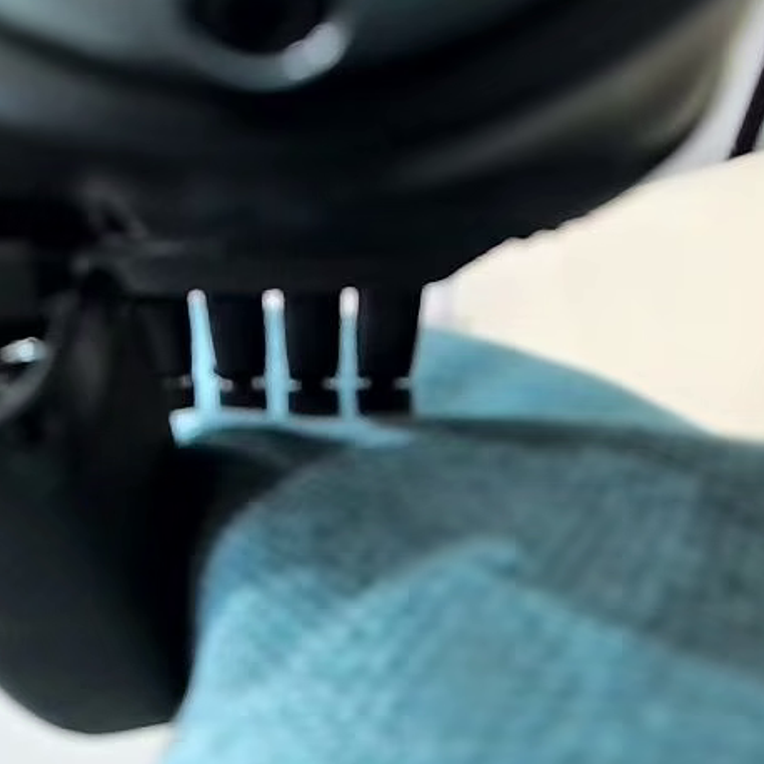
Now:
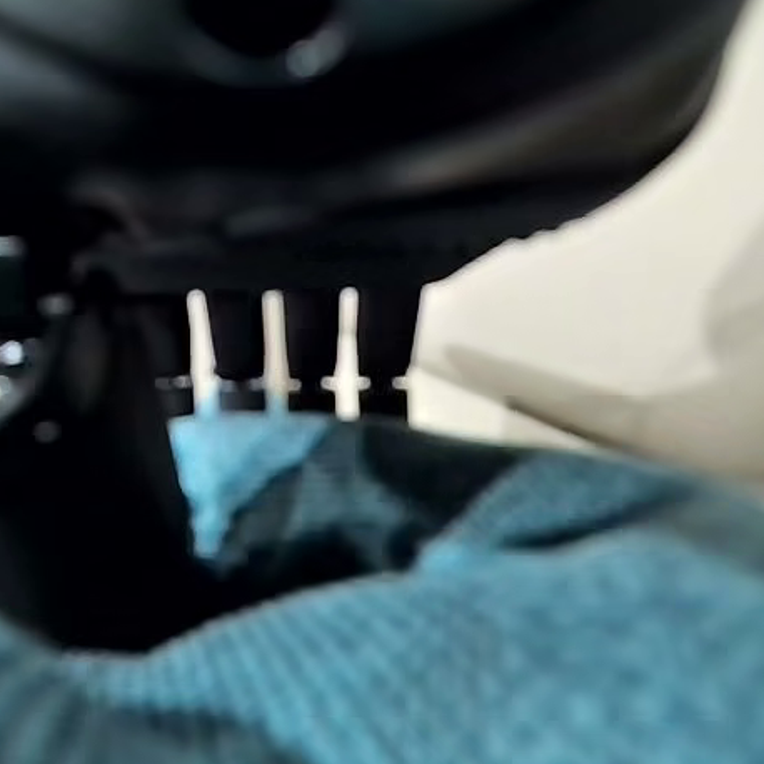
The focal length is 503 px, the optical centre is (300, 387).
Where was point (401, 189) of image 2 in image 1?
on the gripper
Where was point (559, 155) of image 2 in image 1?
on the gripper
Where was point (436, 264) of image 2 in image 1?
on the gripper
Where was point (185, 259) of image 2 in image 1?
on the gripper
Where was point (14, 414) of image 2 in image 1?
on the gripper
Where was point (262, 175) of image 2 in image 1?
on the gripper
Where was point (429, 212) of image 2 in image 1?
on the gripper
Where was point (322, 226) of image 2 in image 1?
on the gripper
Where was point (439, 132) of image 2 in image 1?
on the gripper
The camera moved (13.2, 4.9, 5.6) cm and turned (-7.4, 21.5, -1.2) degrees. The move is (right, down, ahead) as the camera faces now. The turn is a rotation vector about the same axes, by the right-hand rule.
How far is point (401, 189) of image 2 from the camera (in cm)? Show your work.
In image 1: it moves with the camera, so can't triangulate
Depth by eye: about 5.7 cm
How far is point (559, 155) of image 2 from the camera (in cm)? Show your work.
In image 1: it moves with the camera, so can't triangulate
Depth by eye: about 5.7 cm
